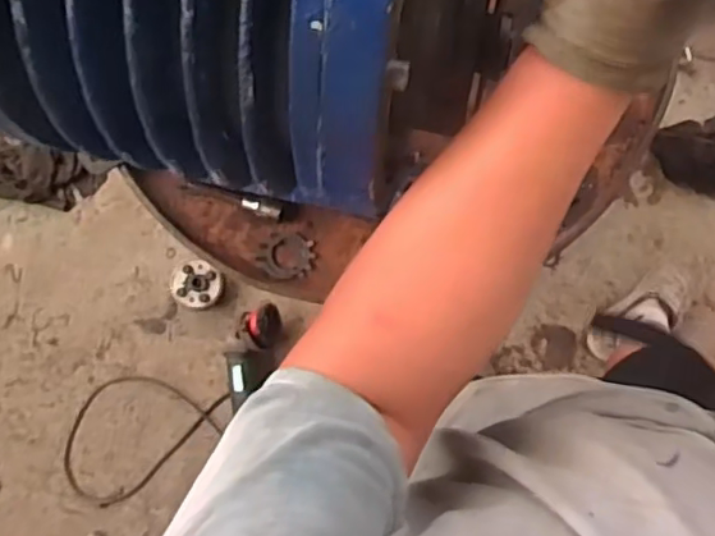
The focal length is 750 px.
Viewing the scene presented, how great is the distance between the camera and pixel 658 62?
358 mm

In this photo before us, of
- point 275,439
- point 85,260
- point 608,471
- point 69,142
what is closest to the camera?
point 275,439

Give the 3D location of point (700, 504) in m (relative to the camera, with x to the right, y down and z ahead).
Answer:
(0.182, 0.126, 0.381)

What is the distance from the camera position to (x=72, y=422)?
169.9 cm

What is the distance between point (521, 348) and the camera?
156.3cm

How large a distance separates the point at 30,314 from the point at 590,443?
147.9 cm

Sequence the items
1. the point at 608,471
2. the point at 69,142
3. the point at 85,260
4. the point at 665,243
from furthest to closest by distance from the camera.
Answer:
1. the point at 85,260
2. the point at 665,243
3. the point at 69,142
4. the point at 608,471

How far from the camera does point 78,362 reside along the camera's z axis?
168.0 cm

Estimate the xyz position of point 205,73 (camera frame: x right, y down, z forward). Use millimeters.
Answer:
(-80, -104, 410)

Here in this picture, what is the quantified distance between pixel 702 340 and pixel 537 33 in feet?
4.30

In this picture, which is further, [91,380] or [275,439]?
[91,380]

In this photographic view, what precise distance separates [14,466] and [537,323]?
1.17 m

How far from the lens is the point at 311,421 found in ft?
1.24

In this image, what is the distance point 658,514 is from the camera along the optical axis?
1.210 ft

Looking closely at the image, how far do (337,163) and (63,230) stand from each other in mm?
1397

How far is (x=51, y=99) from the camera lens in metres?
0.45

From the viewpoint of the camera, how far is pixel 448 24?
1.360ft

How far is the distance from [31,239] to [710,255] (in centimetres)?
144.3

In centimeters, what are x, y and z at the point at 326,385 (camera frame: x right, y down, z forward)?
(-1.5, 6.2, 39.9)

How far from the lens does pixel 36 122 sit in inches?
18.72

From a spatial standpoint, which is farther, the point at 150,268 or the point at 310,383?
the point at 150,268

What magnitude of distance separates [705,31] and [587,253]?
0.54 meters

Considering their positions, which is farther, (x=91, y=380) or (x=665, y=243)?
(x=91, y=380)
